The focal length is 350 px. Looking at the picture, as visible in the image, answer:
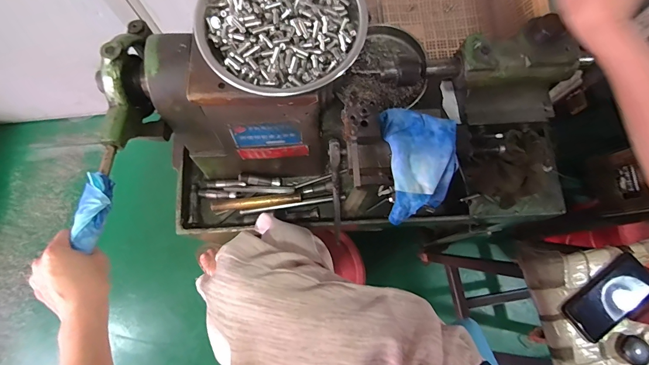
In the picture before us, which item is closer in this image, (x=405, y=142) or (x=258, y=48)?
(x=258, y=48)

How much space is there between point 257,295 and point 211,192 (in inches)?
12.63

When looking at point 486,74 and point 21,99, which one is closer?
point 486,74

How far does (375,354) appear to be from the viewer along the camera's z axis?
0.387 metres

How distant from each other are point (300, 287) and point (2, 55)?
1.298 meters

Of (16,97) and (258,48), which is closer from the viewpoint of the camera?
(258,48)

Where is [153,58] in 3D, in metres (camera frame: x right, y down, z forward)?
(-0.205, -0.148, 0.417)

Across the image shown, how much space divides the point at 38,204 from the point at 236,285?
58.43 inches

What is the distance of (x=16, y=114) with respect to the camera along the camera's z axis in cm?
136.3

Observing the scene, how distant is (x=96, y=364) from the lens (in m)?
0.328

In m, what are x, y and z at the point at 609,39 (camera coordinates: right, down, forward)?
(0.296, -0.148, 0.361)

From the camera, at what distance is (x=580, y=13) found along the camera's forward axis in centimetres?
38.7

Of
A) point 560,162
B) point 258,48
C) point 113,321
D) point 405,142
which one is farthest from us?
point 113,321

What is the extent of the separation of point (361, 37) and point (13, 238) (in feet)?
5.489

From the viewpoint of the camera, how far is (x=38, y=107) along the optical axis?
4.328 feet

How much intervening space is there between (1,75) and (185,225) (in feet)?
3.494

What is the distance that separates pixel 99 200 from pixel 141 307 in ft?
3.512

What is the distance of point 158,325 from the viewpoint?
4.257ft

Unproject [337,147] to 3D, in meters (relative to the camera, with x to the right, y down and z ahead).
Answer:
(0.019, -0.053, 0.530)

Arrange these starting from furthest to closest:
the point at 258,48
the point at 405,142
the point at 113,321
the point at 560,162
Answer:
the point at 113,321, the point at 560,162, the point at 405,142, the point at 258,48

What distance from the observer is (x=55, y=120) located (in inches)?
57.54

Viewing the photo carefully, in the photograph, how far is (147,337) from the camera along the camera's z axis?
125.9 cm

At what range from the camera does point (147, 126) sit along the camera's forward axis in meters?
0.471
